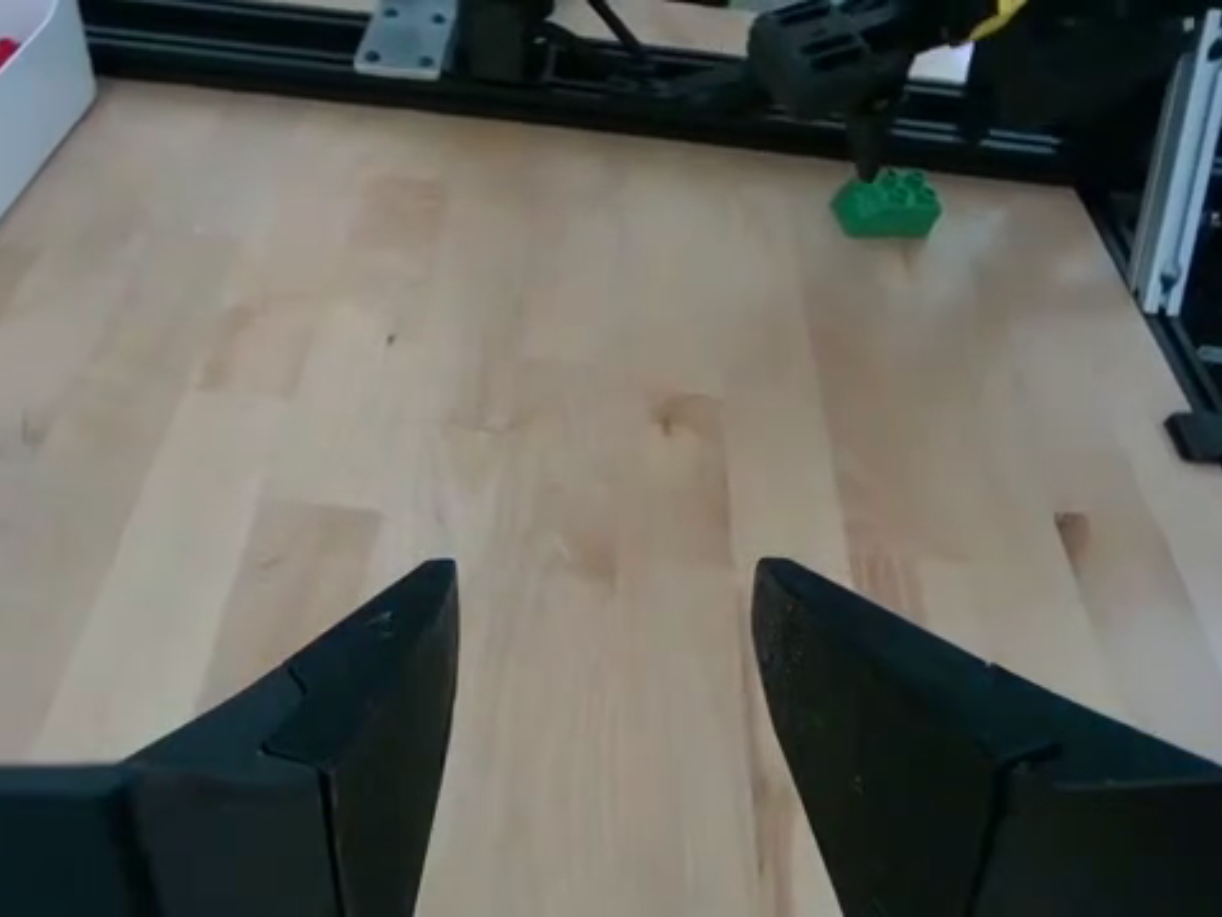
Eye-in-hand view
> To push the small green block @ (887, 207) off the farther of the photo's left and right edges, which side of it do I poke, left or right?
right
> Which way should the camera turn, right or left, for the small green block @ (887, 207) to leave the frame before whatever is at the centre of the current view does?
left
